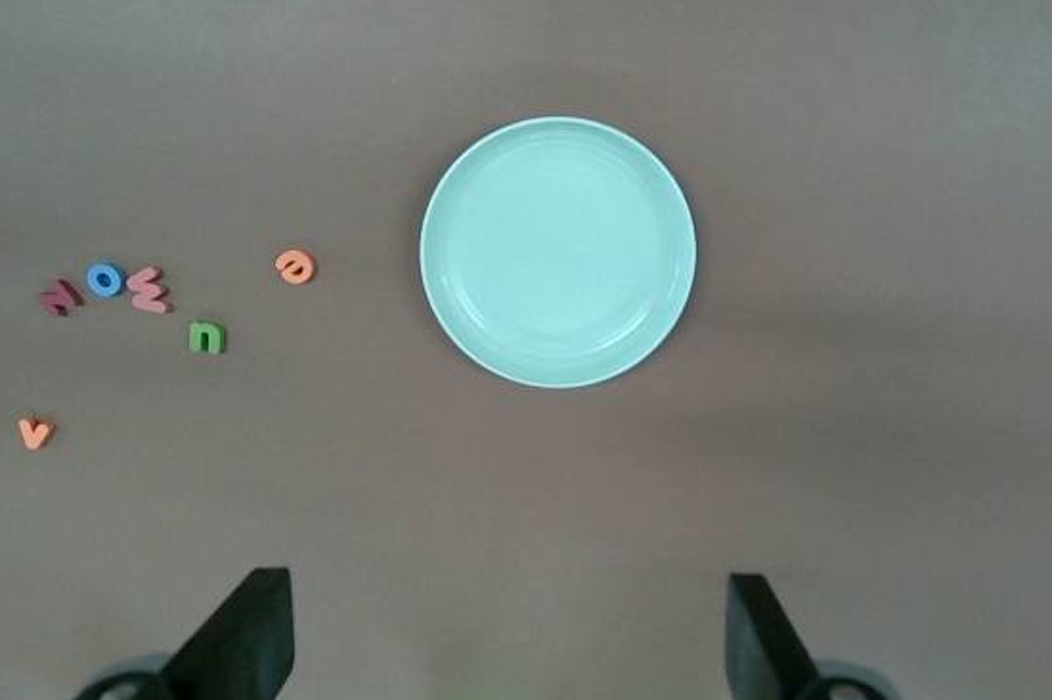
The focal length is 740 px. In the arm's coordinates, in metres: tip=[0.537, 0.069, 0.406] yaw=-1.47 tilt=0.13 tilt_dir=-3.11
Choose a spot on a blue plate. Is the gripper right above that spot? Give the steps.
Blue plate: pixel (557, 240)
Spot straight below the gripper: (549, 268)
Error right in the image ≈ 0.006 m
Error up in the image ≈ 0.020 m
Image right, in the arm's axes = (cos(yaw), sin(yaw)) = (cos(-1.47), sin(-1.47)) = (0.101, -0.995)
Image up, in the arm's axes = (-sin(yaw), cos(yaw)) = (0.995, 0.101)
Move = error right × image right + error up × image up = 0.006 × (0.101, -0.995) + 0.020 × (0.995, 0.101) = (0.021, -0.004) m
New position = tip + move = (0.537, 0.069) + (0.021, -0.004) = (0.558, 0.065) m
Distance to move = √(0.021² + (-0.004)²) = 0.021 m
Lined up (within 0.02 m)? 0.021 ≥ 0.02, so no
